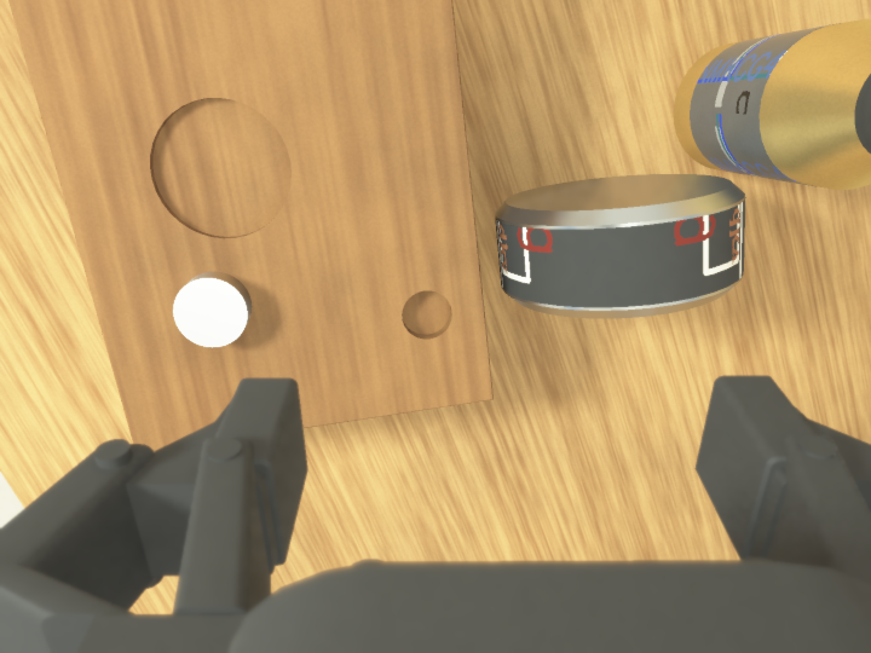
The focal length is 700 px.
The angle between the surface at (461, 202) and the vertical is 90°.
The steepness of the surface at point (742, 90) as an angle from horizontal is 90°.
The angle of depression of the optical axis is 72°.
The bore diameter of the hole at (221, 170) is 43 mm.
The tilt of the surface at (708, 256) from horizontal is 20°.
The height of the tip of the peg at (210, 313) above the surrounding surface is 9 mm.
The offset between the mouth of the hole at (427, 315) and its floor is 5 mm.
